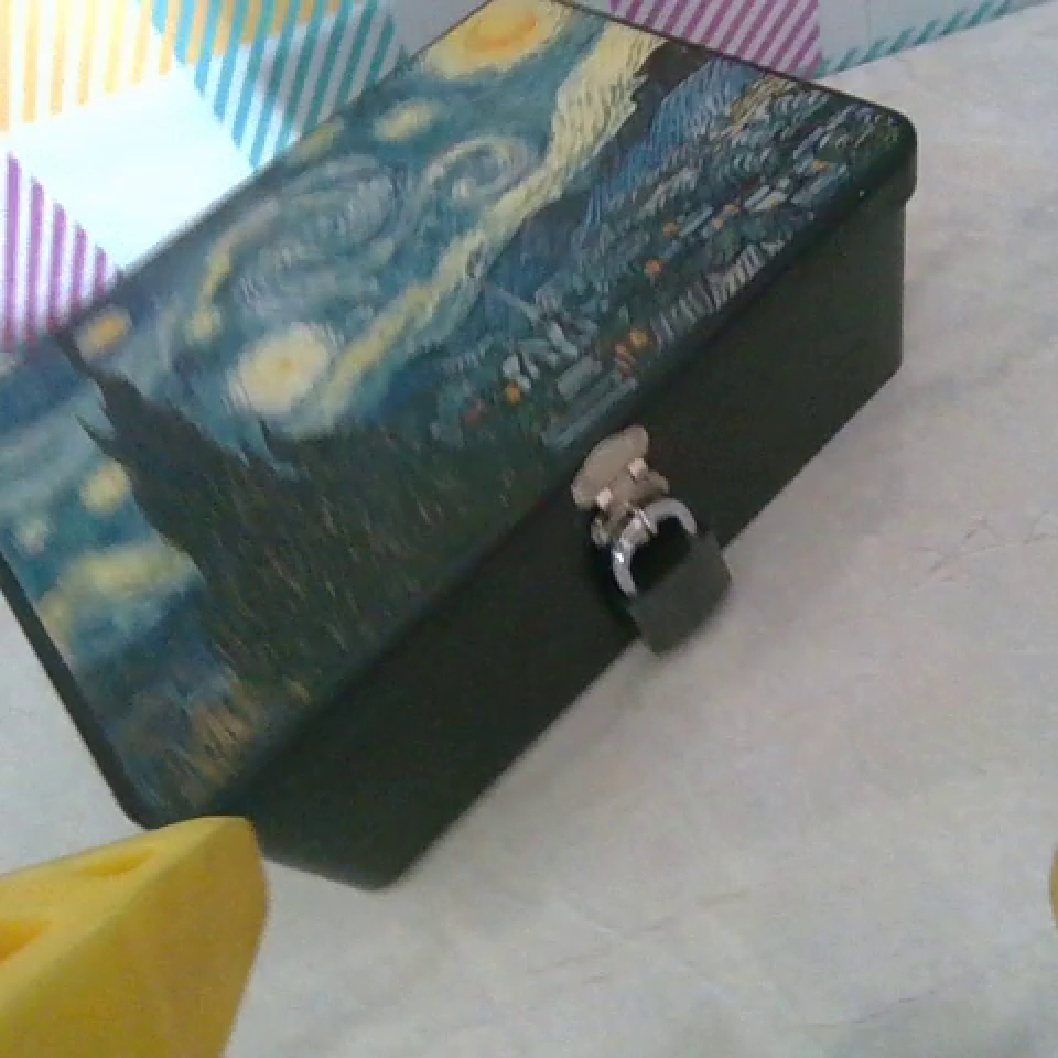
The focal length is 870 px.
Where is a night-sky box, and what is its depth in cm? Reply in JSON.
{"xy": [366, 375], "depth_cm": 21.8}
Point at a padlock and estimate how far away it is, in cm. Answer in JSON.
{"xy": [673, 583], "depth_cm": 22.9}
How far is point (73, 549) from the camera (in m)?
0.213
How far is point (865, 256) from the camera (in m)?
0.231
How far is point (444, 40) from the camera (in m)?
0.295
